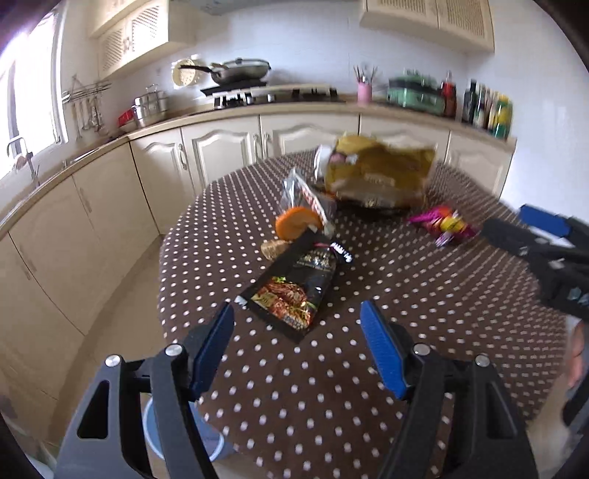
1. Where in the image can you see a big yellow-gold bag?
(x=379, y=173)
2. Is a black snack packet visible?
Yes.
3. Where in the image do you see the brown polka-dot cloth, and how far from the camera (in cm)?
(x=331, y=387), 11.3 cm
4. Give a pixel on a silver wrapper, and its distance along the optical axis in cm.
(x=305, y=196), 21.7 cm
